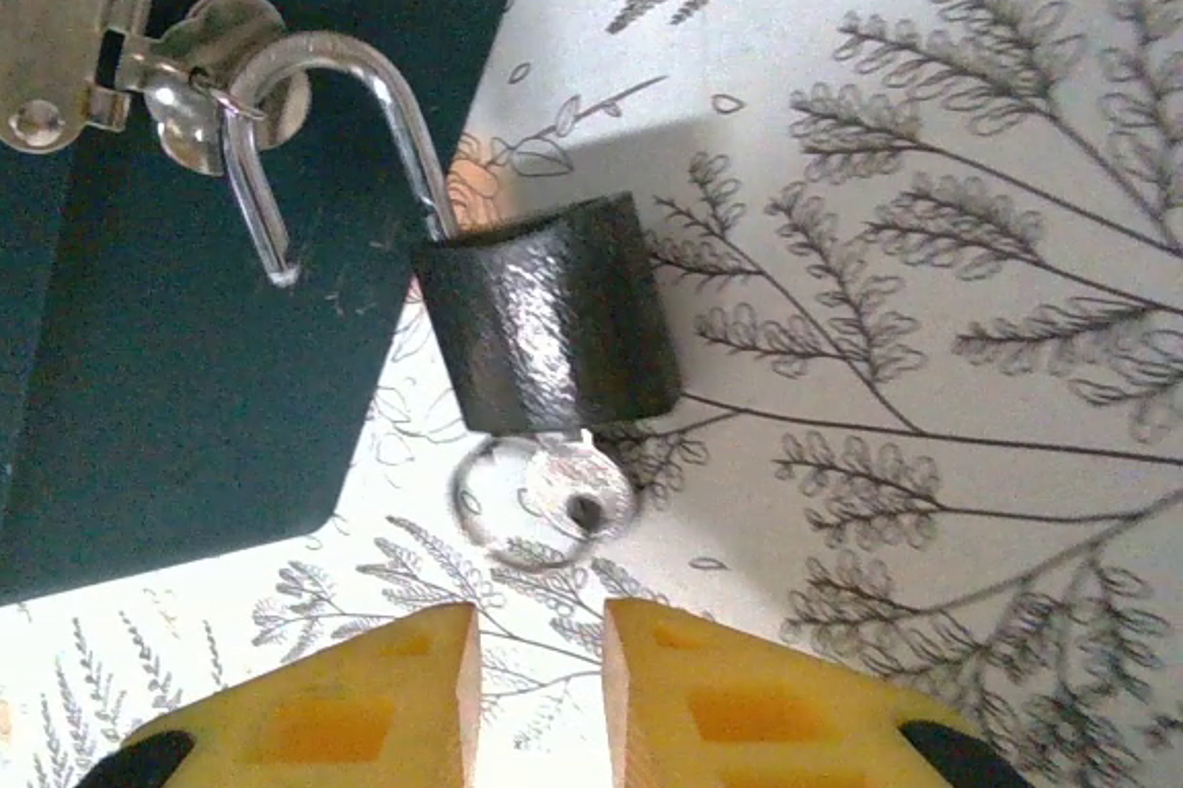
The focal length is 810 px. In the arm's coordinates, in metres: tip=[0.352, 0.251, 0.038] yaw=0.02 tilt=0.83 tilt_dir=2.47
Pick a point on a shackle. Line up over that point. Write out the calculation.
Shackle: pixel (331, 115)
Going straight down, the gripper lands at: (651, 598)
Offset right in the picture ≈ -0.032 m
Offset up in the picture ≈ 0.069 m
Picture right, in the arm's axes = (cos(yaw), sin(yaw)) = (cos(0.02), sin(0.02)) = (1.000, 0.020)
Picture up, in the arm's axes = (-sin(yaw), cos(yaw)) = (-0.020, 1.000)
Move = offset right × picture right + offset up × picture up = -0.032 × (1.000, 0.020) + 0.069 × (-0.020, 1.000) = (-0.033, 0.068) m
Goal = tip + move = (0.352, 0.251) + (-0.033, 0.068) = (0.319, 0.319) m
Length of the move = √((-0.033)² + 0.068²) = 0.076 m
Lined up to begin with (within 0.02 m)? 0.076 ≥ 0.02, so no
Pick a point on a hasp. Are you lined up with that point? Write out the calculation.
Hasp: pixel (64, 42)
Going straight down, the gripper lands at: (651, 598)
Offset right in the picture ≈ -0.029 m
Offset up in the picture ≈ 0.067 m
Picture right, in the arm's axes = (cos(yaw), sin(yaw)) = (cos(0.02), sin(0.02)) = (1.000, 0.020)
Picture up, in the arm's axes = (-sin(yaw), cos(yaw)) = (-0.020, 1.000)
Move = offset right × picture right + offset up × picture up = -0.029 × (1.000, 0.020) + 0.067 × (-0.020, 1.000) = (-0.030, 0.066) m
Goal = tip + move = (0.352, 0.251) + (-0.030, 0.066) = (0.322, 0.317) m
Length of the move = √((-0.030)² + 0.066²) = 0.072 m
Lined up (within 0.02 m)? 0.072 ≥ 0.02, so no
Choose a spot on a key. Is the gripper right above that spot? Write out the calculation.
Key: pixel (557, 499)
Going straight down, the gripper lands at: (651, 598)
Offset right in the picture ≈ -0.015 m
Offset up in the picture ≈ 0.013 m
Picture right, in the arm's axes = (cos(yaw), sin(yaw)) = (cos(0.02), sin(0.02)) = (1.000, 0.020)
Picture up, in the arm's axes = (-sin(yaw), cos(yaw)) = (-0.020, 1.000)
Move = offset right × picture right + offset up × picture up = -0.015 × (1.000, 0.020) + 0.013 × (-0.020, 1.000) = (-0.015, 0.013) m
Goal = tip + move = (0.352, 0.251) + (-0.015, 0.013) = (0.337, 0.264) m
Length of the move = √((-0.015)² + 0.013²) = 0.01985 m
Lined up (within 0.02 m)? 0.01985 < 0.02, so yes
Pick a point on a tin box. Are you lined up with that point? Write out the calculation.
Tin box: pixel (118, 423)
Going straight down, the gripper lands at: (651, 598)
Offset right in the picture ≈ -0.056 m
Offset up in the picture ≈ 0.026 m
Picture right, in the arm's axes = (cos(yaw), sin(yaw)) = (cos(0.02), sin(0.02)) = (1.000, 0.020)
Picture up, in the arm's axes = (-sin(yaw), cos(yaw)) = (-0.020, 1.000)
Move = offset right × picture right + offset up × picture up = -0.056 × (1.000, 0.020) + 0.026 × (-0.020, 1.000) = (-0.057, 0.025) m
Goal = tip + move = (0.352, 0.251) + (-0.057, 0.025) = (0.295, 0.276) m
Length of the move = √((-0.057)² + 0.025²) = 0.062 m
Lined up (within 0.02 m)? 0.062 ≥ 0.02, so no
